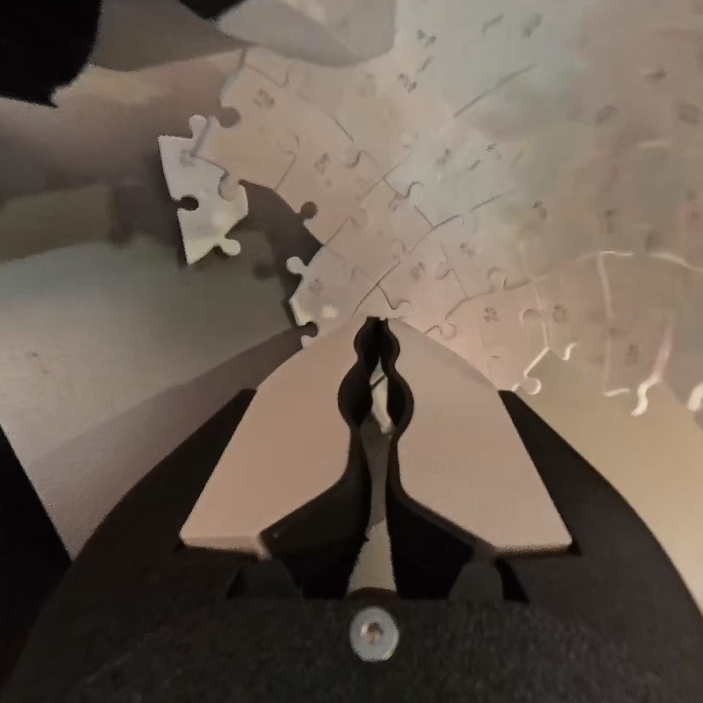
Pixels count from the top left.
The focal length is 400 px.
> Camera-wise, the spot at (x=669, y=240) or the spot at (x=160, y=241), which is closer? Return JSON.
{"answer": "spot at (x=669, y=240)"}
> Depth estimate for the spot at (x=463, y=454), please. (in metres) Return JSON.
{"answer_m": 0.077}
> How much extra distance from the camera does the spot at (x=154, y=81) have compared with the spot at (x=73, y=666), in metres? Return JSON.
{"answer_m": 0.083}
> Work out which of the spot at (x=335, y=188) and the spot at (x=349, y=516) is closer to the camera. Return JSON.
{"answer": "spot at (x=349, y=516)"}
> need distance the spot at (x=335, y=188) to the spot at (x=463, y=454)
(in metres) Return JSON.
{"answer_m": 0.090}
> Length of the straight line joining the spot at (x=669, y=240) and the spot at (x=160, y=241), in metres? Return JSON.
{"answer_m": 0.135}
